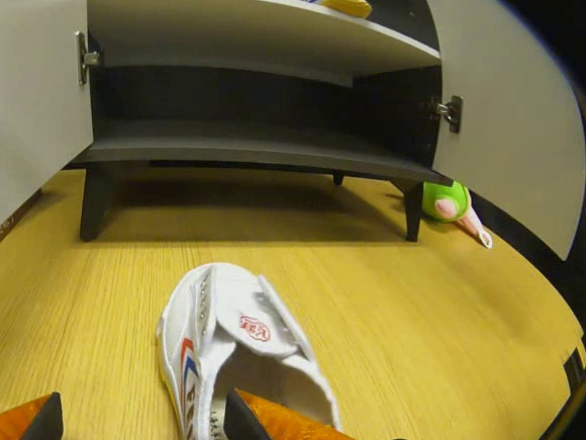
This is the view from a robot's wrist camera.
Please compute the straight-line distance between the shoe cabinet @ column 256, row 142 and the spot at pixel column 31, row 154.

approximately 24.0 centimeters

Please compute the straight-line distance between the spot at pixel column 22, row 245 and the spot at pixel column 94, row 170.

approximately 13.5 centimeters

Please compute the straight-line distance between the spot at pixel column 36, row 434 and the spot at pixel column 366, row 268.

approximately 35.5 centimeters

Please compute the straight-line distance between the spot at pixel column 36, row 391 and the spot at pixel column 35, row 352.

approximately 3.9 centimeters

i need the depth for the shoe cabinet @ column 256, row 142

approximately 34.4 centimeters

